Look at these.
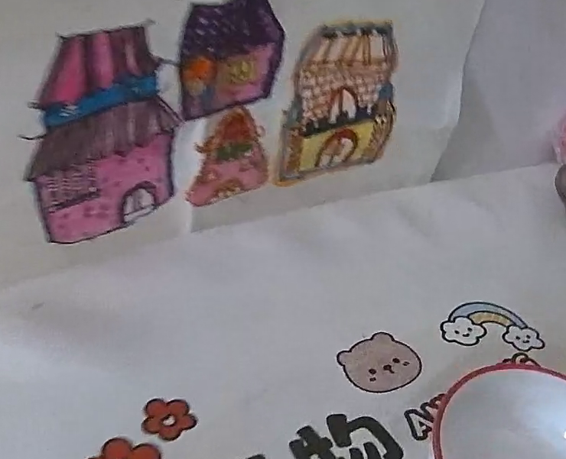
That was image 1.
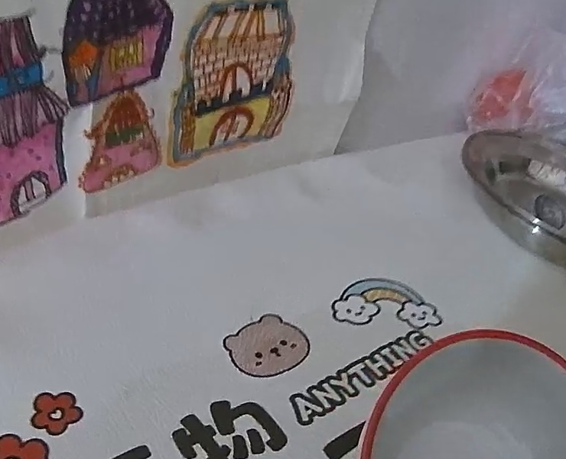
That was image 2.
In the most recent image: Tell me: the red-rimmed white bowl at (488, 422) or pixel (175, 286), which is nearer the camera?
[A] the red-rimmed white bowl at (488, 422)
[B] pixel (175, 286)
A

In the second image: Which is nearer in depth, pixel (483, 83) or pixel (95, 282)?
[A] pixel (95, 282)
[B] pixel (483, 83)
A

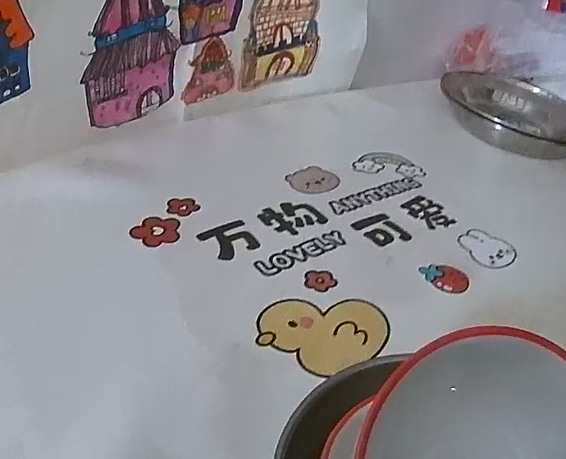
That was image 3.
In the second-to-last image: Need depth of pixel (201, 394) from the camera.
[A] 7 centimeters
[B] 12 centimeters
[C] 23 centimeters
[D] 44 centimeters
C

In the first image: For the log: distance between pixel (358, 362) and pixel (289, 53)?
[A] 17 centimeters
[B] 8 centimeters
A

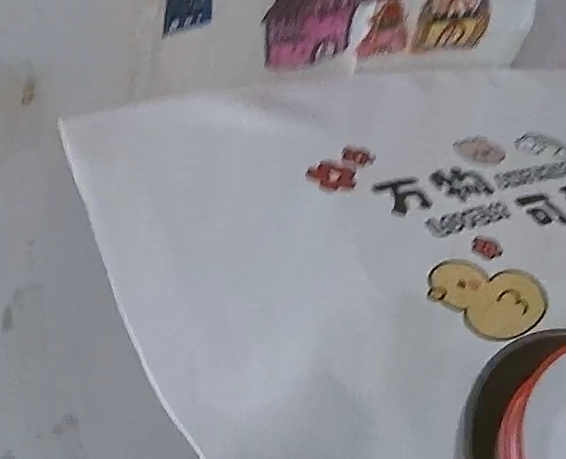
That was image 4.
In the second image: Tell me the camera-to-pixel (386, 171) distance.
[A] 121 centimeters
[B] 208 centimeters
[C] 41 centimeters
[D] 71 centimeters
C

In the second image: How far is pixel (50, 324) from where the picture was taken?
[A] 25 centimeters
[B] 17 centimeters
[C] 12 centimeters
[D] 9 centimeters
A

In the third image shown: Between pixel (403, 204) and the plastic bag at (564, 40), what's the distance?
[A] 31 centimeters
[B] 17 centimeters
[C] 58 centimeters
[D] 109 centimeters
A

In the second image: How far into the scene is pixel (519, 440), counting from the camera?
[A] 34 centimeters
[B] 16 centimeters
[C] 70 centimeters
B

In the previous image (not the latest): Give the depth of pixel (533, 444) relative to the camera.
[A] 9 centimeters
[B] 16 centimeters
B

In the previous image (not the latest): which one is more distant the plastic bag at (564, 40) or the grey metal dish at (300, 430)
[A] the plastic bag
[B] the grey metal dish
A

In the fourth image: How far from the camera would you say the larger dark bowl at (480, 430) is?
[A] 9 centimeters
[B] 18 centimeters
B

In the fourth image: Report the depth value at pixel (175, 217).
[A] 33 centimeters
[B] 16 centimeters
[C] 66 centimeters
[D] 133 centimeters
A

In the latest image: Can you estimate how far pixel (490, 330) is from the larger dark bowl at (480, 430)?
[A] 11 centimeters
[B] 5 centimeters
A

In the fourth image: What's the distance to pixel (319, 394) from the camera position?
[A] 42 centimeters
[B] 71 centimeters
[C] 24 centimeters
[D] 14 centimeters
C

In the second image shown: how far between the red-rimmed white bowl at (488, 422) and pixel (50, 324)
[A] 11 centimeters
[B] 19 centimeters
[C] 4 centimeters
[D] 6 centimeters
B

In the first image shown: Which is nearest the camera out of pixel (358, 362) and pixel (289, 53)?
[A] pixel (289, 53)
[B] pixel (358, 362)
B

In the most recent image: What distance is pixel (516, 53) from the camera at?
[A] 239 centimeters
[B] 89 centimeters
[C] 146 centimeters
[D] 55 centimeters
D

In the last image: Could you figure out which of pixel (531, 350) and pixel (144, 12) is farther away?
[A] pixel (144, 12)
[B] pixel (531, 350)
A

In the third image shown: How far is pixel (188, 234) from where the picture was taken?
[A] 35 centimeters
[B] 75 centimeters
A

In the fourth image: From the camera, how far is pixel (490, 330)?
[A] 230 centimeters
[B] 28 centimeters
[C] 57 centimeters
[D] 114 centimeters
B

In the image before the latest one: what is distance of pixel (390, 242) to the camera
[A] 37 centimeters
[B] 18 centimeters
A

